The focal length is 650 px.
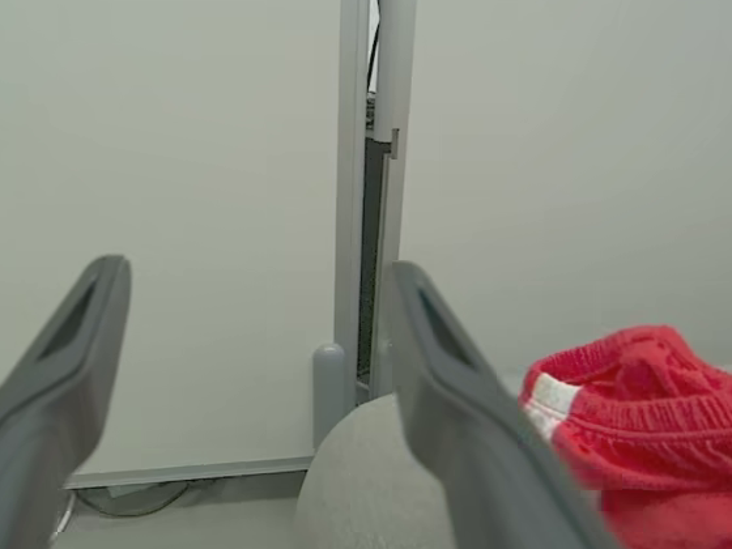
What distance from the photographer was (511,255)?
0.806m

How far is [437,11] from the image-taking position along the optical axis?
0.676 m

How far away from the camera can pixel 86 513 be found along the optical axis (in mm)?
828

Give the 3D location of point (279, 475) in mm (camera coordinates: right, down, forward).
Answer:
(-129, 292, 935)

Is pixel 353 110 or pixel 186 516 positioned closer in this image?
pixel 353 110

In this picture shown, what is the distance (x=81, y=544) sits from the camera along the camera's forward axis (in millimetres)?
779

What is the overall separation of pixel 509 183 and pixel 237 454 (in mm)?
474

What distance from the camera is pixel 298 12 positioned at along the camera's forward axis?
0.644 meters

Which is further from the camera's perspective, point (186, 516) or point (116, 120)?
point (186, 516)

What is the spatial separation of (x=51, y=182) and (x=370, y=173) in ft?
1.158

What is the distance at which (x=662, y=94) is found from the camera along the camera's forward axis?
30.27 inches

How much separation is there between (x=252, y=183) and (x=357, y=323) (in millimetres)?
220

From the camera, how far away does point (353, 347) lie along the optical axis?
80.8 centimetres

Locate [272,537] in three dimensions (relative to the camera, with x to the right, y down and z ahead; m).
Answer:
(-0.122, 0.338, 0.825)

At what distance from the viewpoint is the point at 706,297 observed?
89.2cm

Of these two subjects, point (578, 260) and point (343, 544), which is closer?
point (343, 544)

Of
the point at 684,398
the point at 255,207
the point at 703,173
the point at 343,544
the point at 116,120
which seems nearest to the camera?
the point at 684,398

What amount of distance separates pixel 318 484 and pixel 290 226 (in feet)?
1.089

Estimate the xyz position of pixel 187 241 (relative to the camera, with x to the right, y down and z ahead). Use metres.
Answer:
(-0.202, -0.037, 0.702)

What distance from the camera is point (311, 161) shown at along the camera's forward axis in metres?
0.706

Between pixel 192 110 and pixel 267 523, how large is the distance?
0.540m

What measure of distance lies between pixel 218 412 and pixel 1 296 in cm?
29.6

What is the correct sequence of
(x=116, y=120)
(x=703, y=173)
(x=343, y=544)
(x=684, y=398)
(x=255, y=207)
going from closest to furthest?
(x=684, y=398) < (x=343, y=544) < (x=116, y=120) < (x=255, y=207) < (x=703, y=173)
